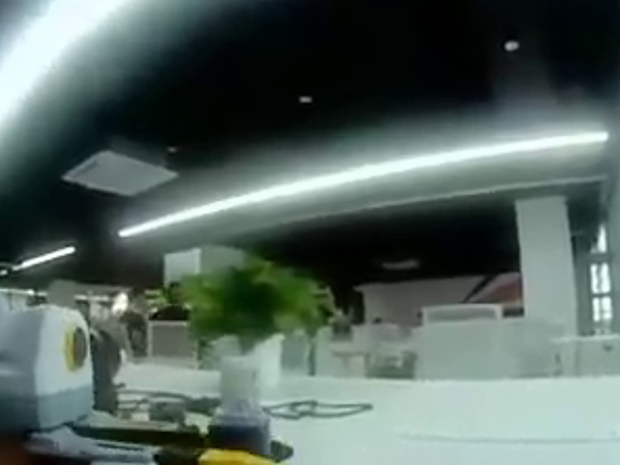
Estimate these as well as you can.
Of pixel <214, 135> and pixel <133, 264>, the one with the larger depth is pixel <133, 264>.
Pixel <419, 262> has a depth from the camera of 5.09m.
For pixel <26, 147> versus pixel <28, 281>, closer to the camera is pixel <26, 147>.
Pixel <273, 246> sits 5.37m from the camera.
Looking through the camera, pixel <401, 195> is about 4.79m away.
